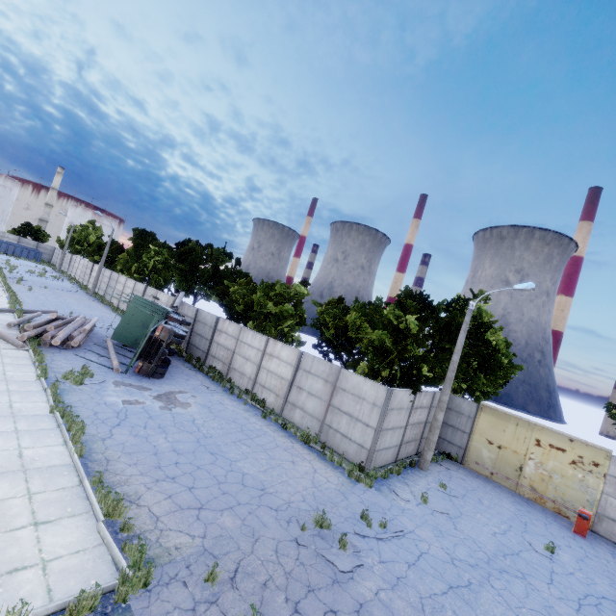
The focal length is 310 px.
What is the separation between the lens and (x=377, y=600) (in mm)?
6949

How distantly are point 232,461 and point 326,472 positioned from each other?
3839 millimetres

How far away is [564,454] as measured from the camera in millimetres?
15734

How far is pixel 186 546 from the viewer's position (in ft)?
22.2

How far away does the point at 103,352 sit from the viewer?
59.7 feet

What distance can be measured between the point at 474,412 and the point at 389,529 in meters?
11.6

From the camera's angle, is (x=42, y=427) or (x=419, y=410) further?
(x=419, y=410)

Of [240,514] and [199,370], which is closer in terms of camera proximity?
[240,514]

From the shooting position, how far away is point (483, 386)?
2203 cm

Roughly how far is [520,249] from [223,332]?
83.3m

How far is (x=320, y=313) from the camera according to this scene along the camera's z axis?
2034 cm

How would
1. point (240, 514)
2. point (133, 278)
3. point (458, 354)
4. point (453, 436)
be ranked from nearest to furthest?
1. point (240, 514)
2. point (458, 354)
3. point (453, 436)
4. point (133, 278)

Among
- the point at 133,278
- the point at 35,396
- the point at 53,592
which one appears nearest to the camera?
the point at 53,592

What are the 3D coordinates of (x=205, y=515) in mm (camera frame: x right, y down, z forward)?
(-2617, 5295, 7863)

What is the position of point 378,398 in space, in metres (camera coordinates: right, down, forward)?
(3.12, 4.02, 13.60)

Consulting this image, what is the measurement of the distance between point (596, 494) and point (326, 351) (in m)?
14.8

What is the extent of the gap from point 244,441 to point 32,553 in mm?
7500

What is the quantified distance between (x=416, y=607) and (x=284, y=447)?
7.15 meters

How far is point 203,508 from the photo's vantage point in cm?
808

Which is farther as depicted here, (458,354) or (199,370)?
(199,370)

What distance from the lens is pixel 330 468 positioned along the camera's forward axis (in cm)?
1263

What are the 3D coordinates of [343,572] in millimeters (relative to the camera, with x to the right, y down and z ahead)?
(816, 6135, 7152)

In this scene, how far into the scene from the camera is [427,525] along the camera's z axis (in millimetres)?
10688
